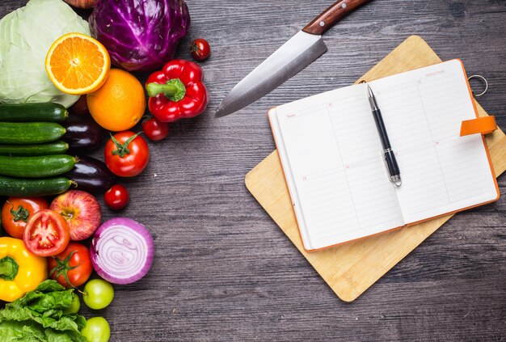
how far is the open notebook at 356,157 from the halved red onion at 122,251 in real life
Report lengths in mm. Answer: 348 millimetres or so.
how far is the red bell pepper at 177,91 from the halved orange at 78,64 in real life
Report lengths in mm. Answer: 134 millimetres or so.
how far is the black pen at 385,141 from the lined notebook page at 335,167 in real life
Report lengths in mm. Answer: 75 millimetres or so.
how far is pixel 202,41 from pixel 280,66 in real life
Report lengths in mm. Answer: 115 millimetres or so.
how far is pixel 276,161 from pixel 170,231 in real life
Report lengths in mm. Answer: 181 millimetres or so.
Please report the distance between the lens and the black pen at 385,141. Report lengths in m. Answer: Its depth is about 0.881 metres.
